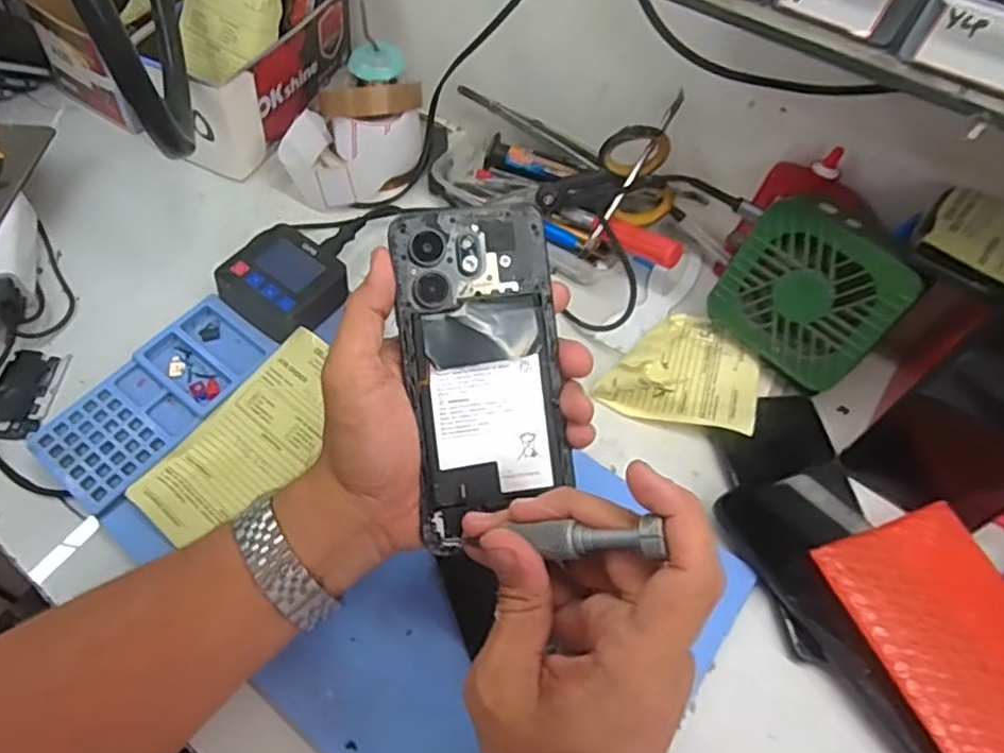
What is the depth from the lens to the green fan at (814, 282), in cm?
43.6
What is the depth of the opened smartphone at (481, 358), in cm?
32.8
